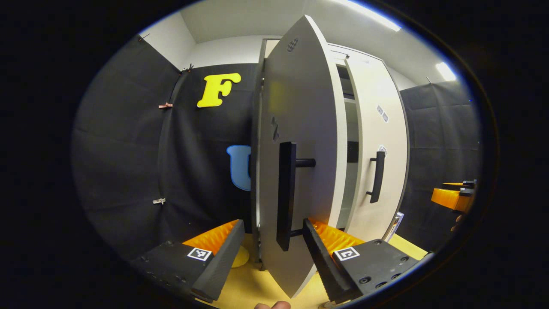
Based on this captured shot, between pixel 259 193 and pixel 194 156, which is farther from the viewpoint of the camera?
pixel 194 156

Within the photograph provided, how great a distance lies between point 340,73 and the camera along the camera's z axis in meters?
0.399

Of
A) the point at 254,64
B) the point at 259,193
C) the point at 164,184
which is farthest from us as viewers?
the point at 254,64

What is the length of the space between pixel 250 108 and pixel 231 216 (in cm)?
83.8

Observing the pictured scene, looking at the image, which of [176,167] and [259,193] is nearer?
[259,193]

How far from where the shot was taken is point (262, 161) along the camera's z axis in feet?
1.111

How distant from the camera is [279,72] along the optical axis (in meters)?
0.251

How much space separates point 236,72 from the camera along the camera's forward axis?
799 millimetres

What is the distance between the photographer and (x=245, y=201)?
33.26 inches

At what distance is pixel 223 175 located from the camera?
0.821 metres

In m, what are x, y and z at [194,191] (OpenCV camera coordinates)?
(-0.526, 0.263, 0.781)

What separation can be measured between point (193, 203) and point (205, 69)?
3.676ft

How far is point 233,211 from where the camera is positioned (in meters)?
0.837

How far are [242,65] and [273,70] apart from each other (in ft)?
2.566

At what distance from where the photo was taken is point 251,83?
817mm

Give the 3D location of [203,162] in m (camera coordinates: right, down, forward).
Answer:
(-0.449, 0.043, 0.789)

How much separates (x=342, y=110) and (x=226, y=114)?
81.3cm

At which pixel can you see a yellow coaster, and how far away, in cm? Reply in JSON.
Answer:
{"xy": [240, 256], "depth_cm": 46.8}
